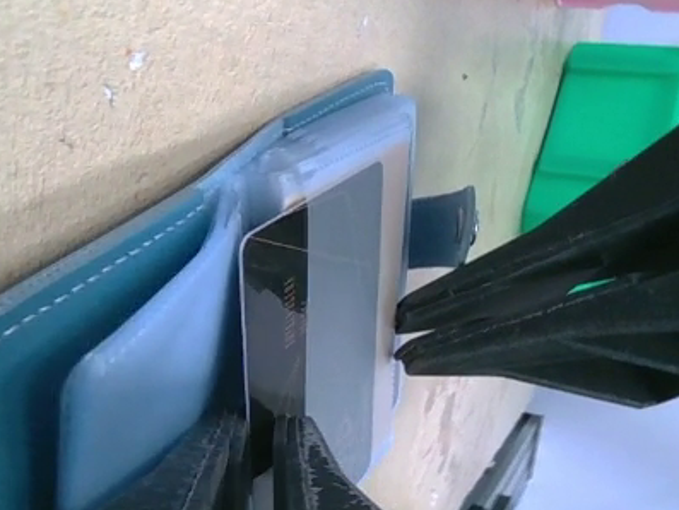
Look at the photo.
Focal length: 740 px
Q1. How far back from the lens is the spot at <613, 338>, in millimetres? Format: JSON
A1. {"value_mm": 184}

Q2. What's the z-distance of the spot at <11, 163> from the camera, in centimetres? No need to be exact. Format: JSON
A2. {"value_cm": 9}

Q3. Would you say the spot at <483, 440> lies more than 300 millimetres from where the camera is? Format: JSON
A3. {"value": true}

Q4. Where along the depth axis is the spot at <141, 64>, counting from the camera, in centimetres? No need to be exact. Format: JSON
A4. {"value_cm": 11}

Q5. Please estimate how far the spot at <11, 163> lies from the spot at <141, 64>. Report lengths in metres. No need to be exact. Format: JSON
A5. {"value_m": 0.03}

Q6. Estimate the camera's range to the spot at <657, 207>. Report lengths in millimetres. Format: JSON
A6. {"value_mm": 178}

